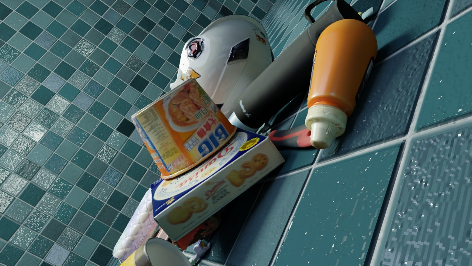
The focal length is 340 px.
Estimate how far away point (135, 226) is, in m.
0.857
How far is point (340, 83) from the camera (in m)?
0.331
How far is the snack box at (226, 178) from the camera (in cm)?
51.3
